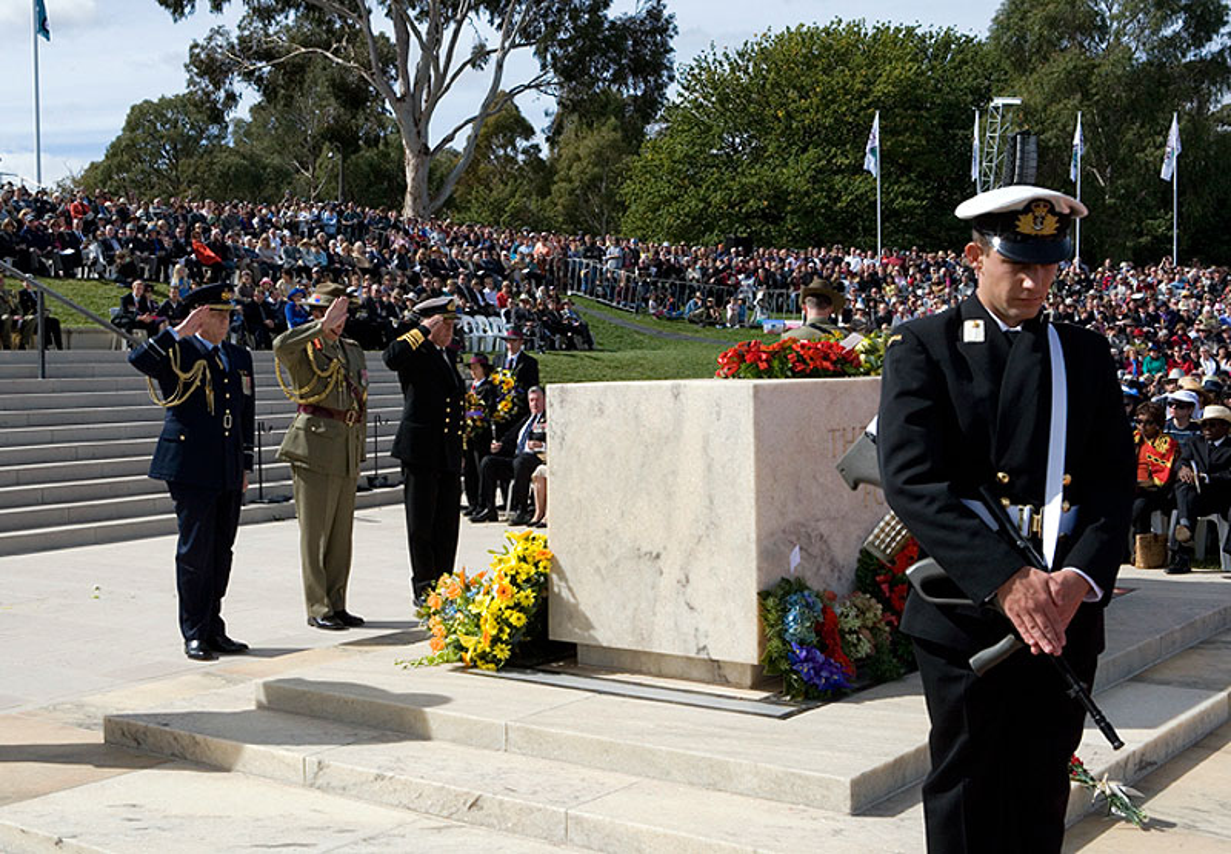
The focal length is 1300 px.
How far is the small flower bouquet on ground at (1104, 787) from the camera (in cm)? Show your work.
Edge pixels: (1069, 771), (1149, 819)
Physical size ≈ 33.0 cm
Size in pixels = √((1149 − 1069)² + (819 − 771)²) = 93 px
Depth = focal length × physical size ÷ size in pixels = 1300 × 33.0 ÷ 93 = 461.3 cm
